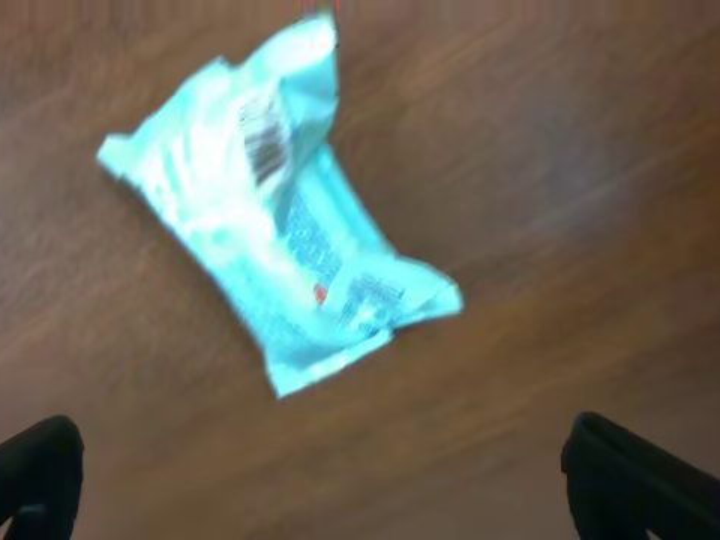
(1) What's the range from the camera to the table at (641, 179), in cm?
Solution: 20.5 cm or so.
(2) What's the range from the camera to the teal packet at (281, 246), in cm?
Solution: 14.3 cm or so.
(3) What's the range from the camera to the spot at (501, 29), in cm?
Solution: 17.1 cm or so.
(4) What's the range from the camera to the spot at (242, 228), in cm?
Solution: 14.0 cm or so.
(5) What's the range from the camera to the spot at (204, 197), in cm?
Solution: 13.8 cm or so.
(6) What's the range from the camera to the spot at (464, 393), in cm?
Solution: 24.7 cm or so.
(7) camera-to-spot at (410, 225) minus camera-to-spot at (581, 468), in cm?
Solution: It's 10.9 cm farther away.
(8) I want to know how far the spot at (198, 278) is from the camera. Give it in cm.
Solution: About 19.7 cm from the camera.
